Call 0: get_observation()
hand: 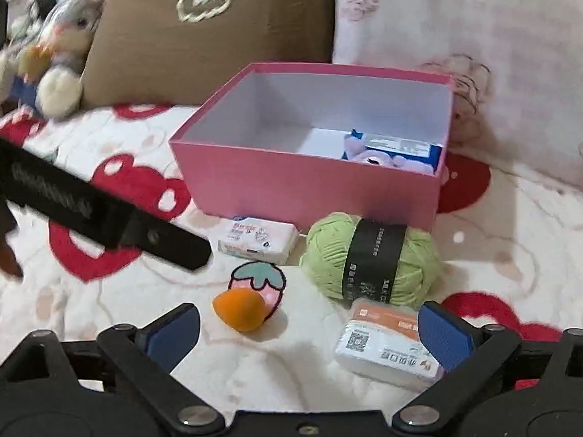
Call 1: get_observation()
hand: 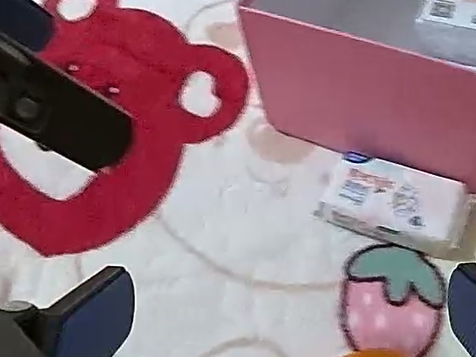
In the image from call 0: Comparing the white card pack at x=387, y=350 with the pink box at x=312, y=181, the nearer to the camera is the white card pack.
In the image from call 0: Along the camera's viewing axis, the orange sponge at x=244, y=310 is 12 inches out.
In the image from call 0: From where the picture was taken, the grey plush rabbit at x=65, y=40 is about 28 inches away.
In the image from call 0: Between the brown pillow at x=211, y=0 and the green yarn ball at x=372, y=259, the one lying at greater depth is the brown pillow.
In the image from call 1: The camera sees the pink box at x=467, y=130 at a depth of 13 inches.
